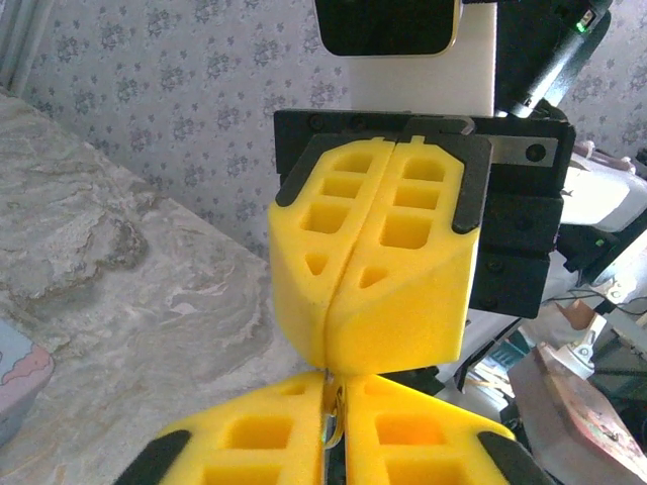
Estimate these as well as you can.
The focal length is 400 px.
Question: I want to know how far the surface at 295,383 is from the camera. Round it.
Answer: 8 centimeters

Question: How far does the camera sit from the surface at 444,20? Round it.
Answer: 11 centimeters

Question: Judge whether the surface at 499,252 lies more than 30 centimeters away from the camera.
Answer: Nope

Question: how about the surface at 370,194, is it farther than 4.2 centimeters from the camera
Answer: Yep

Question: Give an estimate of the distance between the surface at 444,20 and the surface at 499,252. Round it.
Answer: 8 centimeters

Question: Verify: the surface at 121,425 has smaller depth from the camera than the surface at 482,252.
Answer: Nope

Question: Can you tell how far the surface at 85,361 is from the camera? Round it.
Answer: 38 centimeters

